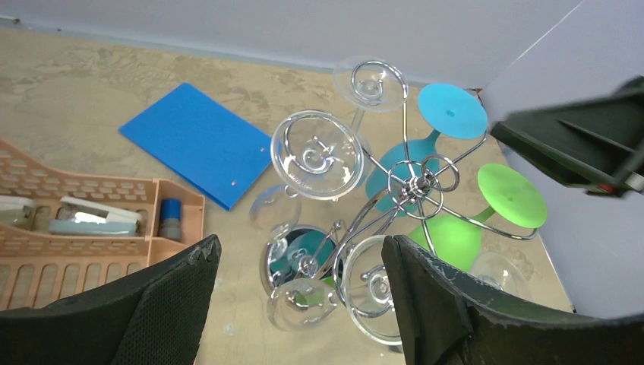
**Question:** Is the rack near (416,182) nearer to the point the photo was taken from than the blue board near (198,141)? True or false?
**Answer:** true

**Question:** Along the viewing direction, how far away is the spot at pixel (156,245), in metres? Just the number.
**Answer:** 0.420

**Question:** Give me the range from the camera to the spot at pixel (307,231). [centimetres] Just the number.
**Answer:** 56.5

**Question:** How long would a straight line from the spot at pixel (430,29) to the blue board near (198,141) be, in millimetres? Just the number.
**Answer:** 584

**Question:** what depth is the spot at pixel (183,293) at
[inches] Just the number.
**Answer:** 4.3

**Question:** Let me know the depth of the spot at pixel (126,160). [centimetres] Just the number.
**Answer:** 51.9

